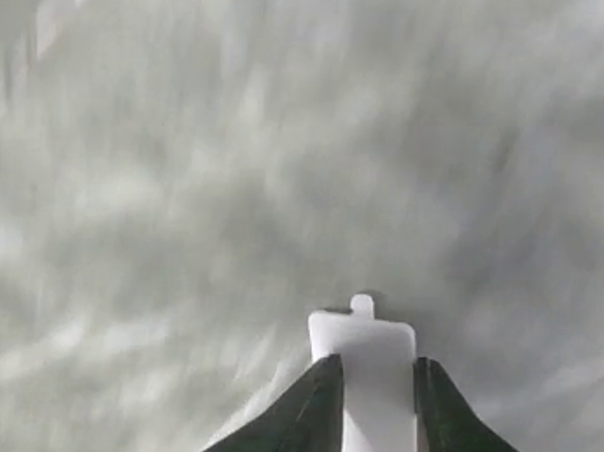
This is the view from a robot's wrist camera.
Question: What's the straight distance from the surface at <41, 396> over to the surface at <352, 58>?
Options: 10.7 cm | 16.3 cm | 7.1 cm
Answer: 10.7 cm

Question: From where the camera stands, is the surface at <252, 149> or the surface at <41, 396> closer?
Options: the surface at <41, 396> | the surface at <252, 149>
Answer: the surface at <252, 149>

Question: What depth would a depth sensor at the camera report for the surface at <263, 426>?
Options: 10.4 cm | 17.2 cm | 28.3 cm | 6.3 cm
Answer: 10.4 cm

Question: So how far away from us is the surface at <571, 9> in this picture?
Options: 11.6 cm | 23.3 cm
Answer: 11.6 cm

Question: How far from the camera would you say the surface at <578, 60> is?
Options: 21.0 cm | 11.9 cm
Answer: 11.9 cm

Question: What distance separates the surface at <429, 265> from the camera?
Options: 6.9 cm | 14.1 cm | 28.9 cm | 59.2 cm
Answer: 14.1 cm

